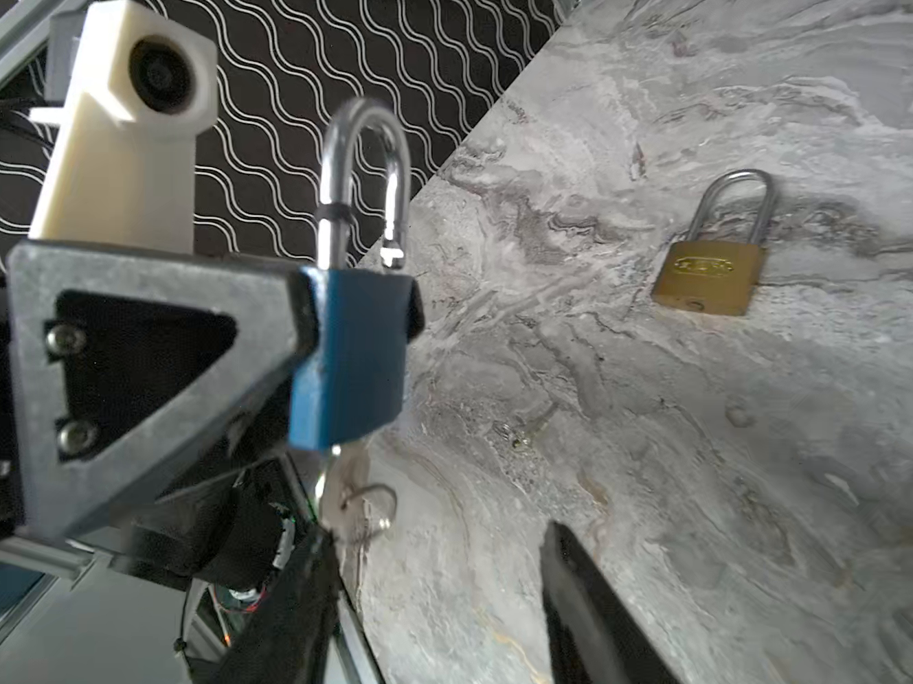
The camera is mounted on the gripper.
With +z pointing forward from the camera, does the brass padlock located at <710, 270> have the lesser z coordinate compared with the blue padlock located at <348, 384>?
No
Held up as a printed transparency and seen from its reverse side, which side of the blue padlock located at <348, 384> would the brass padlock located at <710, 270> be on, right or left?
Left
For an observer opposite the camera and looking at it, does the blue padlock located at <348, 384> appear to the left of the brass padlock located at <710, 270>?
No
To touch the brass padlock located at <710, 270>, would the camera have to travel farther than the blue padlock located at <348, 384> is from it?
Yes
